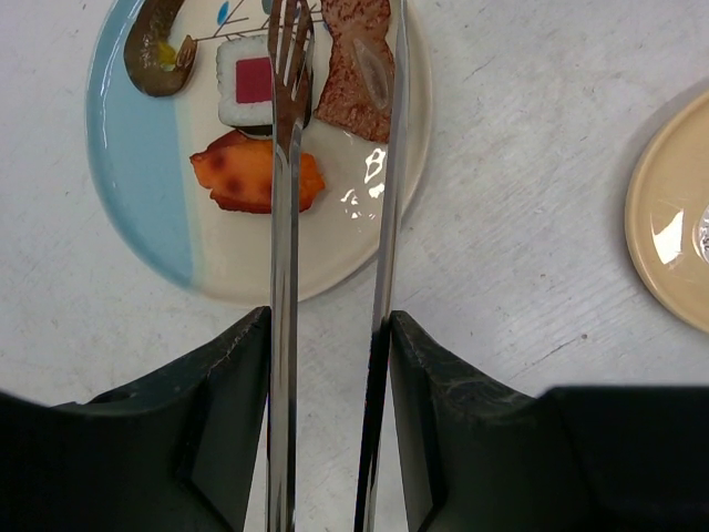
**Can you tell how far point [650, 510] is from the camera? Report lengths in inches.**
1 in

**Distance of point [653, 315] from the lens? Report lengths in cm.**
20 cm

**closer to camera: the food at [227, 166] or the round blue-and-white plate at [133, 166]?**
the food

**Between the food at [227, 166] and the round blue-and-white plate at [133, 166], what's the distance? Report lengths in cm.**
8 cm

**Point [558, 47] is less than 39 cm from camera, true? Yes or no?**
yes

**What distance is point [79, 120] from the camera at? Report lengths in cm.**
28 cm

